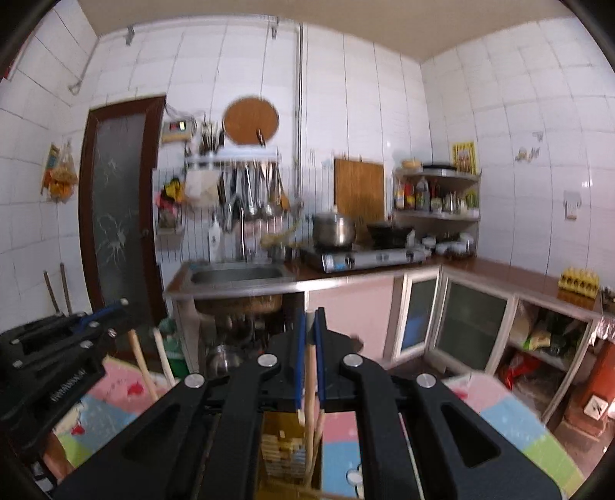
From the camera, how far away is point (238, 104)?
4.129 ft

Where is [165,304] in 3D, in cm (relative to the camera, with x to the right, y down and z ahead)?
(-95.2, 34.7, 134.2)

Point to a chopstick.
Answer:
(309, 377)

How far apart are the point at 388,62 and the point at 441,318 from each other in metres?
2.229

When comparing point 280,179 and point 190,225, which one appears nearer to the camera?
point 190,225

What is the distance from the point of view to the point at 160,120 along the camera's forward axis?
1119mm

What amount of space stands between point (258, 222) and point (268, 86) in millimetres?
959

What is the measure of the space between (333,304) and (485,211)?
1.422m

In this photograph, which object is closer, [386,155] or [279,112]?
[279,112]

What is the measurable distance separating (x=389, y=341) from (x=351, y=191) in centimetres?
105.2

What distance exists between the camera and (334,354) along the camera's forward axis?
84 millimetres

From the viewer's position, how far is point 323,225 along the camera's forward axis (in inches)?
48.93

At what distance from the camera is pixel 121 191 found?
1.134 metres

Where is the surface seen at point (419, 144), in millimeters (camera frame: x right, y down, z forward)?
(1020, -994, 1837)

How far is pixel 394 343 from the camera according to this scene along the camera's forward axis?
1.314 metres

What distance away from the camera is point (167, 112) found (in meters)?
1.124

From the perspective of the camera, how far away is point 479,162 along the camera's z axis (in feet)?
4.700
